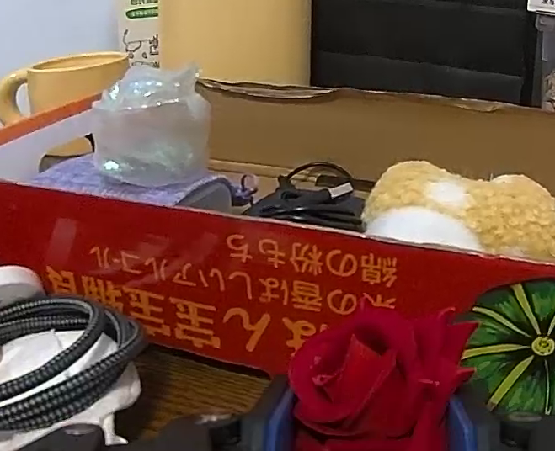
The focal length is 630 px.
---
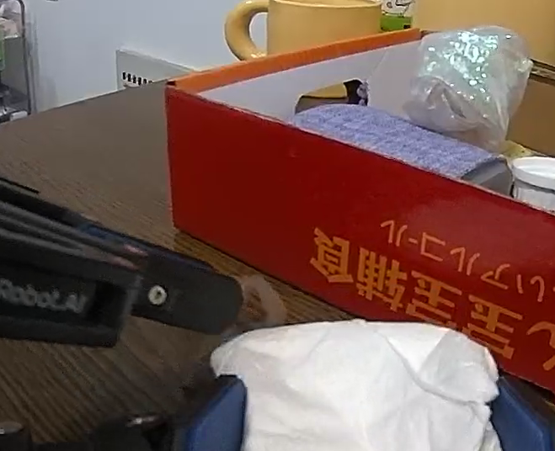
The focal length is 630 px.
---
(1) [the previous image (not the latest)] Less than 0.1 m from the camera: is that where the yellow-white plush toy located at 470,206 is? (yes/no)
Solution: No.
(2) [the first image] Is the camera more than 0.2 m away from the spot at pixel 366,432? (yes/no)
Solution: No.
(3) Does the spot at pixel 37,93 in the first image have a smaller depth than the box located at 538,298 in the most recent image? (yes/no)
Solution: No.
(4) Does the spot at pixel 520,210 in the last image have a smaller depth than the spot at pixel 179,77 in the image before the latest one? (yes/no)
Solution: Yes.
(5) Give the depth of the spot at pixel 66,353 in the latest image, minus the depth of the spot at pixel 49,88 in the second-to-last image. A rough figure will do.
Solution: -0.28 m.
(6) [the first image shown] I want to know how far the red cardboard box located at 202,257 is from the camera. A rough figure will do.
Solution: About 0.22 m.
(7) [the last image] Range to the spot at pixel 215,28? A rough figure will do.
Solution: About 1.09 m.
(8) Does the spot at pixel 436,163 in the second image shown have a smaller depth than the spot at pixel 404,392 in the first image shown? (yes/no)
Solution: No.
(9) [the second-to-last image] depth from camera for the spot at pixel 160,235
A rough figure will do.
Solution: About 0.22 m.
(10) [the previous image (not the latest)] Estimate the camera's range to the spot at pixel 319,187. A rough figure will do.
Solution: About 0.44 m.
